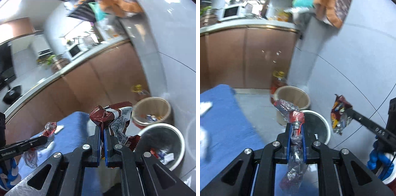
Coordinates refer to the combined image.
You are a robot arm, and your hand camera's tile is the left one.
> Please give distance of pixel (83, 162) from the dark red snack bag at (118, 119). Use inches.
about 3.4in
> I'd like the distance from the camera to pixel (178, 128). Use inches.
about 13.4in
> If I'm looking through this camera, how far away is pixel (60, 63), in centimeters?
about 136.4cm
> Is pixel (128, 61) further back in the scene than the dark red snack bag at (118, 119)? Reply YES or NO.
YES
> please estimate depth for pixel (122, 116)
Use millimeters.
about 137mm
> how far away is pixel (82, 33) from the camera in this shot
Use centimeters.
about 128.7cm
